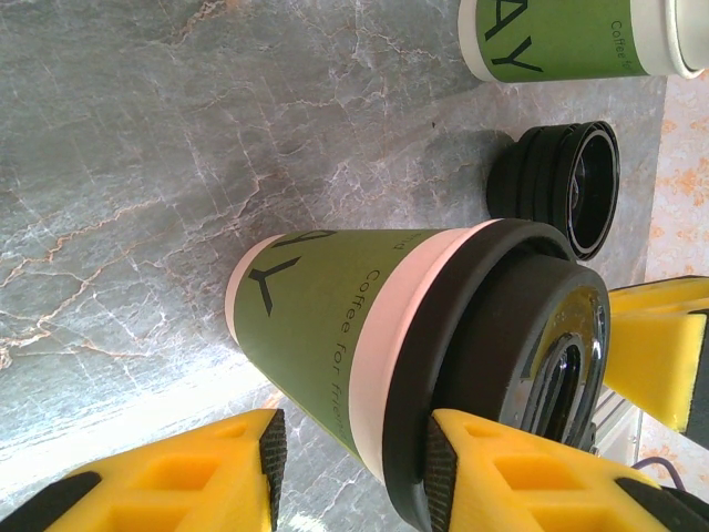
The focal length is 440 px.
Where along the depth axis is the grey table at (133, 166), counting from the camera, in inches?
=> 6.1 in
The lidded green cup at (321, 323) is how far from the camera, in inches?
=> 4.7 in
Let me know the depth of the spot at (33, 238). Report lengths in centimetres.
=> 13.9 cm
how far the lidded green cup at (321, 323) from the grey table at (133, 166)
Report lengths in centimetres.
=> 9.3 cm
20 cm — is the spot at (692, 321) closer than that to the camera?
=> Yep
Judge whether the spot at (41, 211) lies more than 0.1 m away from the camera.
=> Yep
